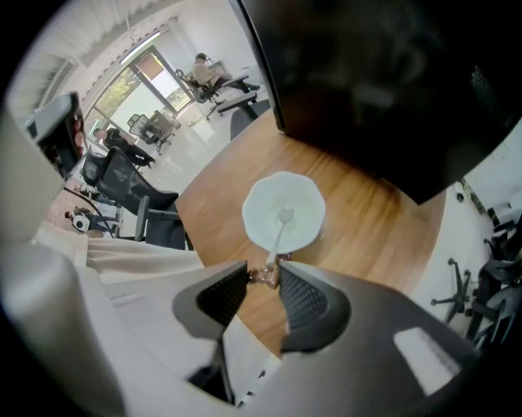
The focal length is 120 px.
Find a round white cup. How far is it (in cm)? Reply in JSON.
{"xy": [307, 214], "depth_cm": 14.6}
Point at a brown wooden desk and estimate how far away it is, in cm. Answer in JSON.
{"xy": [359, 237], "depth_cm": 17.4}
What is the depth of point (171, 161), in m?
2.132
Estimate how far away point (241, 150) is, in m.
0.342
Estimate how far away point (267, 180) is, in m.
0.171
